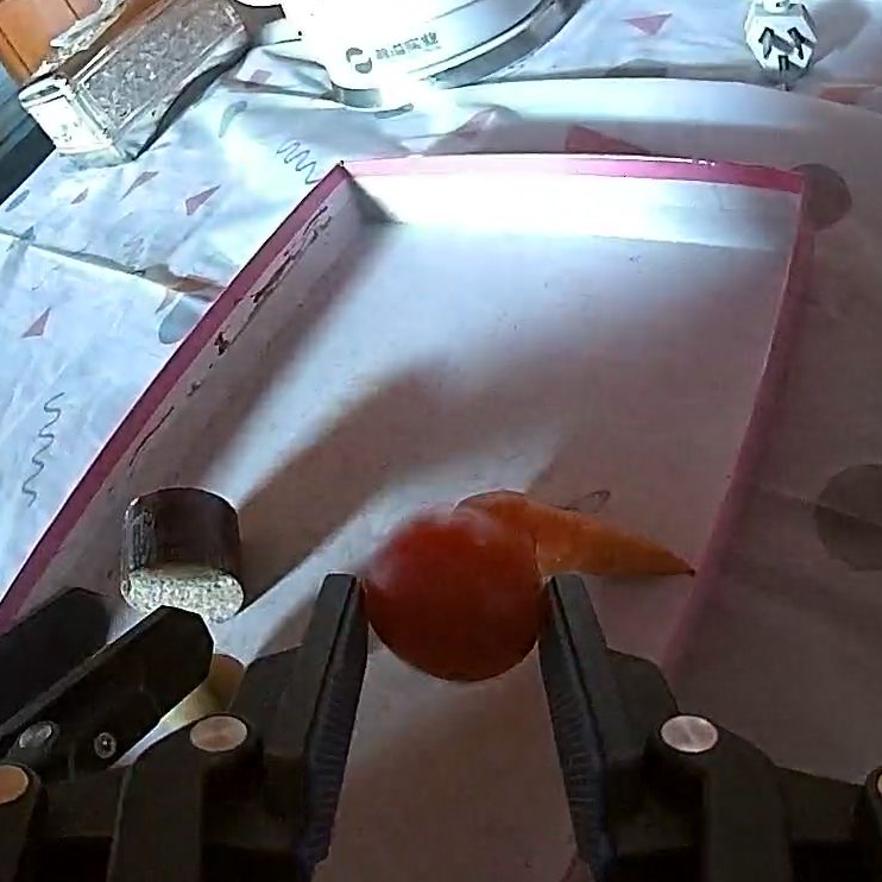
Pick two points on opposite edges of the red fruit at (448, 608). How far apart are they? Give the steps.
Real span ~ 2.8 cm
Opposite edges: (417, 668), (495, 520)
Span in pixels = sqrt((495 - 417)**2 + (668 - 520)**2) = 167 px
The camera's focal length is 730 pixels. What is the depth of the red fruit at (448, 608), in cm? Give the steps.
Depth = focal length * real span / span in pixels = 730 * 2.8 / 167 = 12.2 cm
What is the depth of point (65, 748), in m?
0.099
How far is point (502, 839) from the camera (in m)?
0.138
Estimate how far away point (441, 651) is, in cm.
11.2
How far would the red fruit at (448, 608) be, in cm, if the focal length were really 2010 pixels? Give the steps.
Depth = focal length * real span / span in pixels = 2010 * 2.8 / 167 = 33.7 cm
